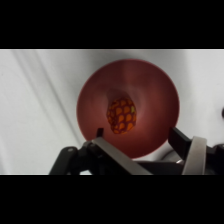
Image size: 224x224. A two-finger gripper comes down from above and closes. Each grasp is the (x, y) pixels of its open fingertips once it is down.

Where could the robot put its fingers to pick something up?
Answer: [[102, 120], [140, 106]]

